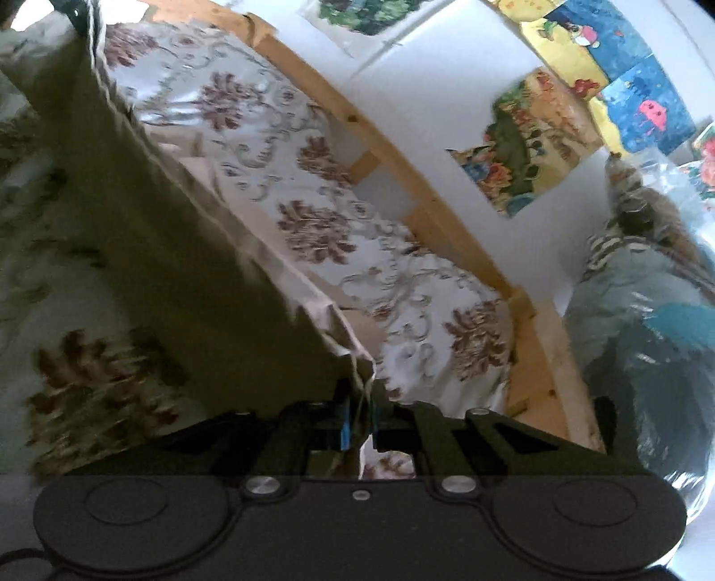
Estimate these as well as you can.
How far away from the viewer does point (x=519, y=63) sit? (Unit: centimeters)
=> ~61.3 centimeters
